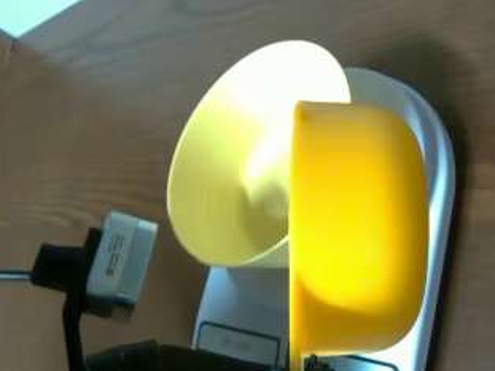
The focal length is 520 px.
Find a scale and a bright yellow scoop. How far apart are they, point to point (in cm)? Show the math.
Scale: at (242, 328), depth ≈ 30.2 cm
Bright yellow scoop: at (358, 180), depth ≈ 10.3 cm
Gap across the image ≈ 7.8 cm
Depth gap = 30.2 - 10.3 = 19.9 cm
Straight-line distance = √(gap across the image² + depth gap²) = √(7.8² + 19.9²) = 21.4 cm
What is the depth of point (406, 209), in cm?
10.3
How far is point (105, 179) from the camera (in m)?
0.52
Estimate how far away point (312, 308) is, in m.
0.10
